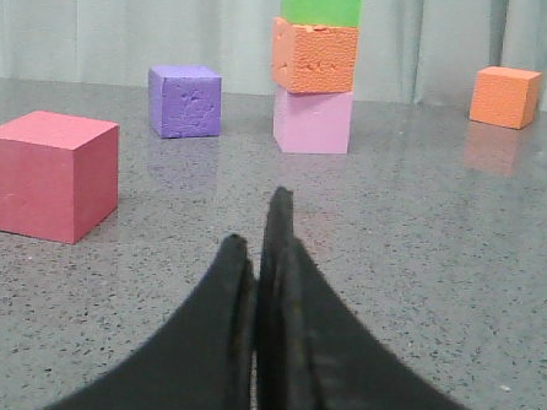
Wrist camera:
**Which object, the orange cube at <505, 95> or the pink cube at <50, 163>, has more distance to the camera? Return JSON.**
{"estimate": "orange cube"}

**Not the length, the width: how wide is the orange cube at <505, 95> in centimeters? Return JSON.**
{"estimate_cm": 7.3}

